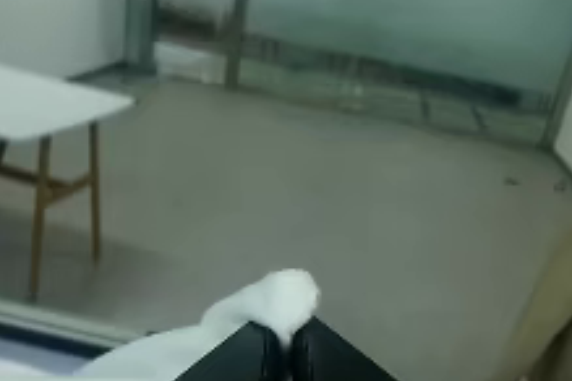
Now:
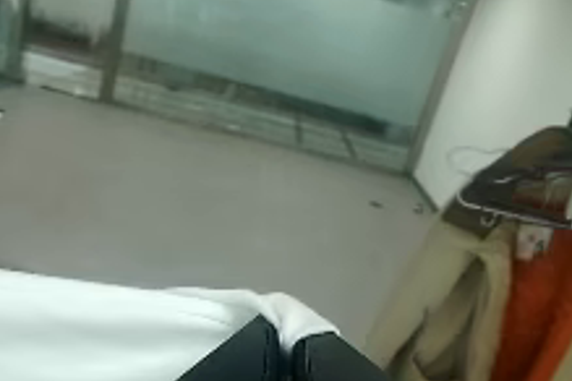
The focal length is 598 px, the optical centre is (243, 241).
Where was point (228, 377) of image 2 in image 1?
on the gripper
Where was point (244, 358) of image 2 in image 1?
on the gripper
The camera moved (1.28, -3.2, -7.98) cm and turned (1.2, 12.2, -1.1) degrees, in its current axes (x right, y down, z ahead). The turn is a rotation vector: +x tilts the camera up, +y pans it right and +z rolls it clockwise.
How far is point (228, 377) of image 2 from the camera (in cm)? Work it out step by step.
In image 1: it moves with the camera, so can't triangulate
Depth by eye ≈ 11.7 cm
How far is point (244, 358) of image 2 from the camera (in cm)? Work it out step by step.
In image 1: it moves with the camera, so can't triangulate
Depth by eye ≈ 12.8 cm
